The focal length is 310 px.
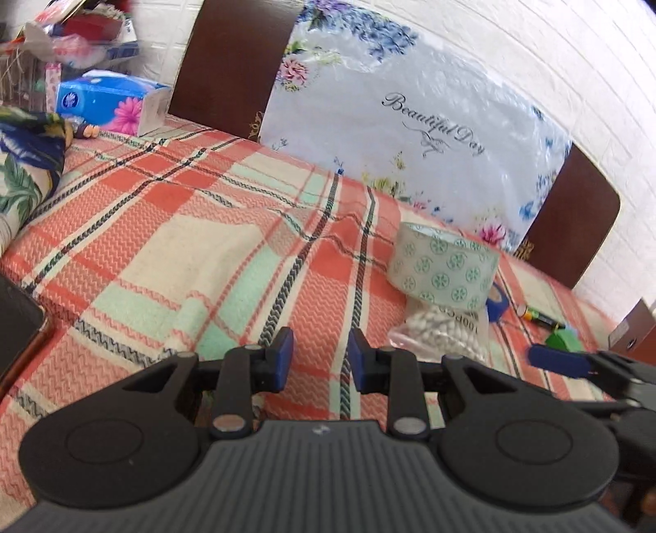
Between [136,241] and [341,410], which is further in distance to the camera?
[136,241]

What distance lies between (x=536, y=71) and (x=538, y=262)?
1.147 feet

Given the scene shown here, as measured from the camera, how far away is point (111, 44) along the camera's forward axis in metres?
0.283

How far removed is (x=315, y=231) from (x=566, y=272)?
554 mm

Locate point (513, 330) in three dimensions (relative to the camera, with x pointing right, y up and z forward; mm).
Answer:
(199, -68, 261)

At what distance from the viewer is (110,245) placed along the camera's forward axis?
160 mm

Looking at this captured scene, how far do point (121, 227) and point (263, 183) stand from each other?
157 mm

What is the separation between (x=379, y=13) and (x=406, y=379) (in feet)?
1.510

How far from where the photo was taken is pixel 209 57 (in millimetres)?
370

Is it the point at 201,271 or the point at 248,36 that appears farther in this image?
the point at 248,36

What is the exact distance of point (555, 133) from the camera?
1.164 feet

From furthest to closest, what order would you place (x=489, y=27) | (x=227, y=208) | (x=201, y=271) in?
1. (x=489, y=27)
2. (x=227, y=208)
3. (x=201, y=271)

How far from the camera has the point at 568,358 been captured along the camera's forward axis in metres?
0.163

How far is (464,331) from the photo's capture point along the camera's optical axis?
187 mm

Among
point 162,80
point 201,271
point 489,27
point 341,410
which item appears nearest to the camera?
point 341,410

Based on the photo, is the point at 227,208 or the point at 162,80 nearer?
the point at 227,208

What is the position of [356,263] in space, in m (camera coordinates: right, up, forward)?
(0.030, 0.000, 0.246)

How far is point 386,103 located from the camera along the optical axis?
1.251 ft

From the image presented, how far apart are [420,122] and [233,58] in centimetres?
29.3

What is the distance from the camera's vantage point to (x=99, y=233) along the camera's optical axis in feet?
0.533

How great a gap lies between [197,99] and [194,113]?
2.5 centimetres

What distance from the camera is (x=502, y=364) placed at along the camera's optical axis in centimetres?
21.0

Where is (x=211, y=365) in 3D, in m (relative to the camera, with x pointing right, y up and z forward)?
(-0.036, -0.033, 0.093)
